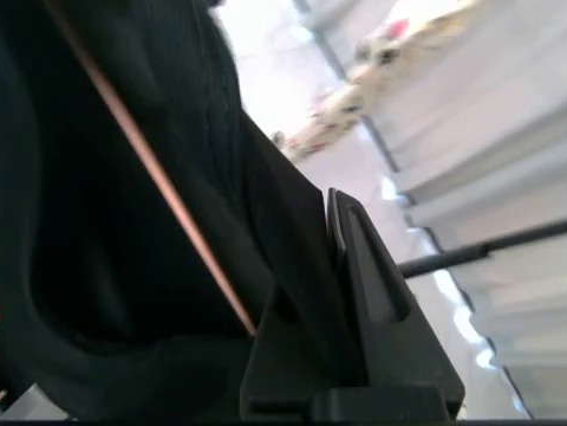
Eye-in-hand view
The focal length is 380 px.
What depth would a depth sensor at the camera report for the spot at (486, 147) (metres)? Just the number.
1.13

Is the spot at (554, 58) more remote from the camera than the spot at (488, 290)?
no

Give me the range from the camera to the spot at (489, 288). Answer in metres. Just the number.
1.34

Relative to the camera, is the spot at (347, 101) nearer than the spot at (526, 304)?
yes

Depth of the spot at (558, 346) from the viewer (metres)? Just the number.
1.22

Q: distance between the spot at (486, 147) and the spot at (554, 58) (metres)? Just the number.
0.29

